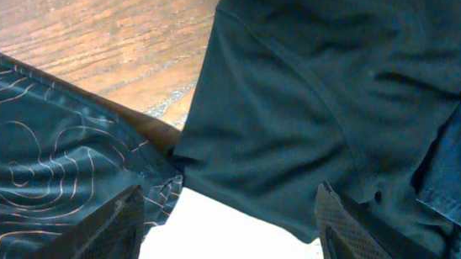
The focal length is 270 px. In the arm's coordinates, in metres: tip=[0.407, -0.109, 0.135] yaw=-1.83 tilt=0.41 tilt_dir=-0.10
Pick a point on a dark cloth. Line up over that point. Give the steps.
Dark cloth: at (55, 155)
Where the gripper would land: (239, 143)
Gap right in the picture ≈ -0.172 m
Gap up in the picture ≈ -0.015 m
Picture right, in the arm's axes = (cos(yaw), sin(yaw)) = (cos(-1.83), sin(-1.83)) = (-0.256, -0.967)
Picture up, in the arm's axes = (-sin(yaw), cos(yaw)) = (0.967, -0.256)
Move = gap right × picture right + gap up × picture up = -0.172 × (-0.256, -0.967) + (-0.015) × (0.967, -0.256) = (0.030, 0.170) m
Target = tip + move = (0.407, -0.109) + (0.030, 0.170) = (0.437, 0.061) m
Distance to move = √(0.030² + 0.170²) = 0.173 m
Lined up before the move (within 0.02 m)? 0.173 ≥ 0.02, so no
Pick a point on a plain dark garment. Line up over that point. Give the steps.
Plain dark garment: at (334, 78)
Where the gripper would land: (239, 143)
Gap right in the picture ≈ 0.075 m
Gap up in the picture ≈ 0.054 m
Picture right, in the arm's axes = (cos(yaw), sin(yaw)) = (cos(-1.83), sin(-1.83)) = (-0.256, -0.967)
Picture up, in the arm's axes = (-sin(yaw), cos(yaw)) = (0.967, -0.256)
Move = gap right × picture right + gap up × picture up = 0.075 × (-0.256, -0.967) + 0.054 × (0.967, -0.256) = (0.033, -0.086) m
Target = tip + move = (0.407, -0.109) + (0.033, -0.086) = (0.440, -0.195) m
Distance to move = √(0.033² + (-0.086)²) = 0.092 m
Lined up before the move (within 0.02 m)? 0.092 ≥ 0.02, so no
